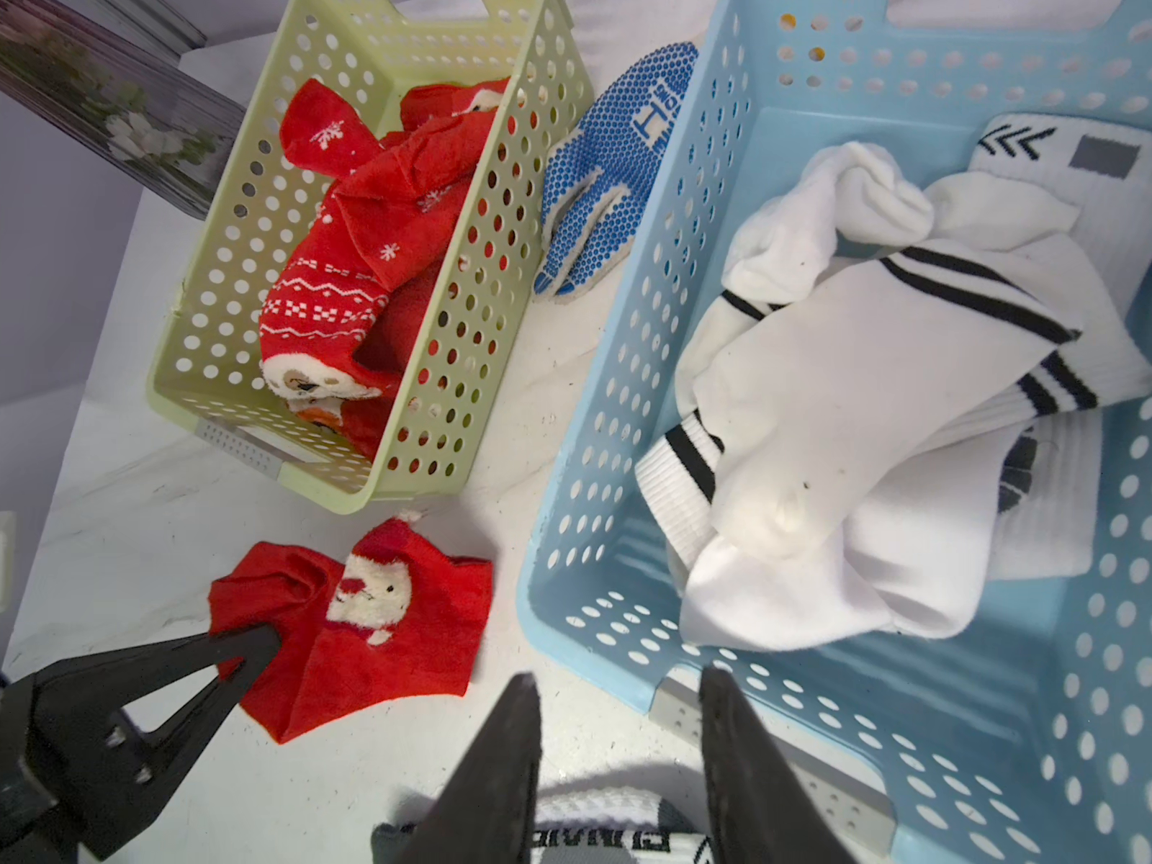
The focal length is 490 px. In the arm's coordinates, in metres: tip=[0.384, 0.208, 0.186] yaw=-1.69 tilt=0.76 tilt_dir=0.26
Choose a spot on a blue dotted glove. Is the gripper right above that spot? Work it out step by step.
Blue dotted glove: at (602, 166)
Going straight down, the gripper lands at: (708, 618)
Gap right in the image ≈ -0.064 m
Gap up in the image ≈ 0.245 m
Image right, in the arm's axes = (cos(yaw), sin(yaw)) = (cos(-1.69), sin(-1.69)) = (-0.119, -0.993)
Image up, in the arm's axes = (-sin(yaw), cos(yaw)) = (0.993, -0.119)
Move = gap right · image right + gap up · image up = -0.064 · (-0.119, -0.993) + 0.245 · (0.993, -0.119) = (0.251, 0.034) m
Goal = tip + move = (0.384, 0.208) + (0.251, 0.034) = (0.635, 0.242) m
Length of the move = √(0.251² + 0.034²) = 0.253 m
Lined up (within 0.02 m)? 0.253 ≥ 0.02, so no
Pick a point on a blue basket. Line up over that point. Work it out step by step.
Blue basket: at (1053, 736)
Going straight down, the gripper lands at: (708, 618)
Gap right in the image ≈ 0.124 m
Gap up in the image ≈ -0.036 m
Image right, in the arm's axes = (cos(yaw), sin(yaw)) = (cos(-1.69), sin(-1.69)) = (-0.119, -0.993)
Image up, in the arm's axes = (-sin(yaw), cos(yaw)) = (0.993, -0.119)
Move = gap right · image right + gap up · image up = 0.124 · (-0.119, -0.993) + (-0.036) · (0.993, -0.119) = (-0.051, -0.119) m
Goal = tip + move = (0.384, 0.208) + (-0.051, -0.119) = (0.333, 0.089) m
Length of the move = √((-0.051)² + (-0.119)²) = 0.129 m
Lined up before moving (within 0.02 m)? 0.129 ≥ 0.02, so no
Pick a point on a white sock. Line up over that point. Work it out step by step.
White sock: at (822, 394)
Going straight down, the gripper lands at: (708, 618)
Gap right in the image ≈ 0.049 m
Gap up in the image ≈ 0.080 m
Image right, in the arm's axes = (cos(yaw), sin(yaw)) = (cos(-1.69), sin(-1.69)) = (-0.119, -0.993)
Image up, in the arm's axes = (-sin(yaw), cos(yaw)) = (0.993, -0.119)
Move = gap right · image right + gap up · image up = 0.049 · (-0.119, -0.993) + 0.080 · (0.993, -0.119) = (0.074, -0.058) m
Goal = tip + move = (0.384, 0.208) + (0.074, -0.058) = (0.458, 0.150) m
Length of the move = √(0.074² + (-0.058)²) = 0.094 m
Lined up before moving (within 0.02 m)? 0.094 ≥ 0.02, so no
